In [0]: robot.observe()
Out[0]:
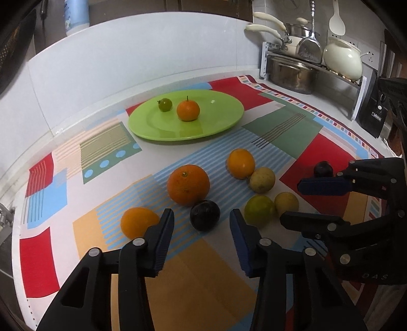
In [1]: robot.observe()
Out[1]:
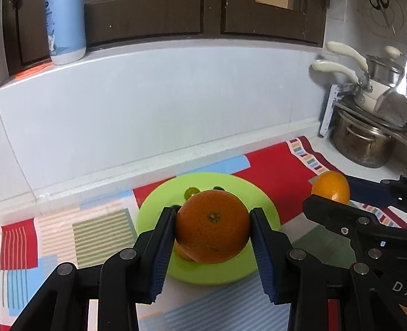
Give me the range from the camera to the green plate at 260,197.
35.9 cm
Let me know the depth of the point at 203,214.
10.4 cm
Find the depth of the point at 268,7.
37.4 cm
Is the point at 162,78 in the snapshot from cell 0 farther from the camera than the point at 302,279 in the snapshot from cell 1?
Yes
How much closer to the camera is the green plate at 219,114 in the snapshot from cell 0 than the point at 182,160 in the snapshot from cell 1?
13.5 cm
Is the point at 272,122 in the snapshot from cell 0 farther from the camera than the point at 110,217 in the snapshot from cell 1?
No
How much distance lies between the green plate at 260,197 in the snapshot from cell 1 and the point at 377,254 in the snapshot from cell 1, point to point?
28.8 cm
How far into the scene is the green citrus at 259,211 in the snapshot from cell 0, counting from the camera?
12.3 cm
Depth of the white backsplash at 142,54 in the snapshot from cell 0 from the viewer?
26.0 cm
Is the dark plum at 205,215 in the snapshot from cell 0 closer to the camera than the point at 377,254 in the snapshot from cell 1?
No
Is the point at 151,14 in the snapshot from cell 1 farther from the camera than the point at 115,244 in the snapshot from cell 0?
Yes
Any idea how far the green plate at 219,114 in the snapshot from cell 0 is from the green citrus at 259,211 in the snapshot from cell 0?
20.1 cm
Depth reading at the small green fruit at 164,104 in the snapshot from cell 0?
28.4 cm
